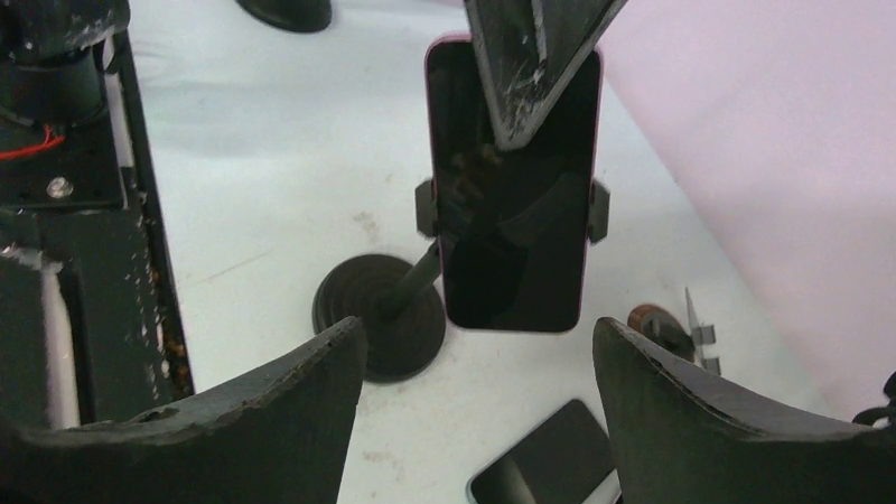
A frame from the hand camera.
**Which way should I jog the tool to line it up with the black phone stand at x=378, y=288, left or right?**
left

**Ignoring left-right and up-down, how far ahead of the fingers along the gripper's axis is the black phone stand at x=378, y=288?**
~17.0 centimetres

